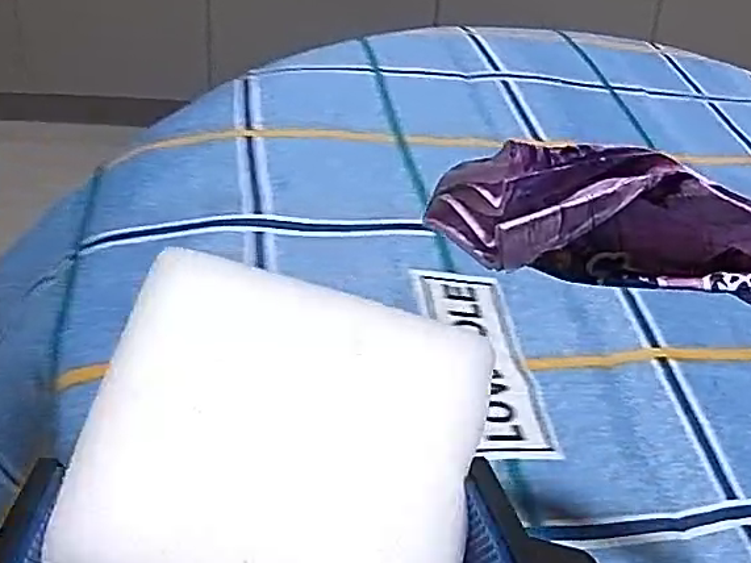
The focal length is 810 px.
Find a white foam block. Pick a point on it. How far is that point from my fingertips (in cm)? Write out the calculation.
Where the fingertips would meet: pixel (256, 488), depth ≈ 13.1 cm
White foam block: pixel (267, 470), depth ≈ 10.7 cm
Forward = object depth - fingertip depth = 10.7 - 13.1 = -2.4 cm
Right of the fingertips ≈ 0.1 cm
Down from the fingertips ≈ -0.9 cm
Distance = √(forward² + right² + down²) = √((-2.4)² + 0.1² + (-0.9)²) = 2.6 cm
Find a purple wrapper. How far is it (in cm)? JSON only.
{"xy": [588, 215], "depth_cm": 16.2}
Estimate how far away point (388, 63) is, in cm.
48.4
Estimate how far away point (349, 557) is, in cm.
10.2
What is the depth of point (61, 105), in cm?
167.1
